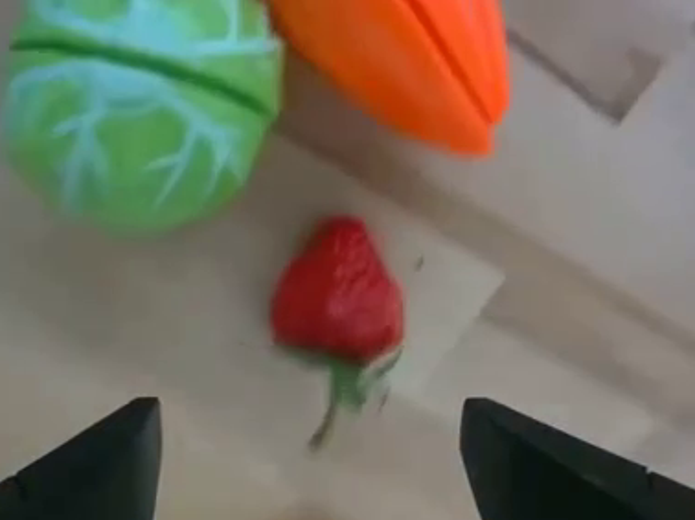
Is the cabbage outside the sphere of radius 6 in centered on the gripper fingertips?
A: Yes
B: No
B
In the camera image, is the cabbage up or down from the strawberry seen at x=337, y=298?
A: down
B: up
B
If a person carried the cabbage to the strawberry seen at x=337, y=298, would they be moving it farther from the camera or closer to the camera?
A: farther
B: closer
A
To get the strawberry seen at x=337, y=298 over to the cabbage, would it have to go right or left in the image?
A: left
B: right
A
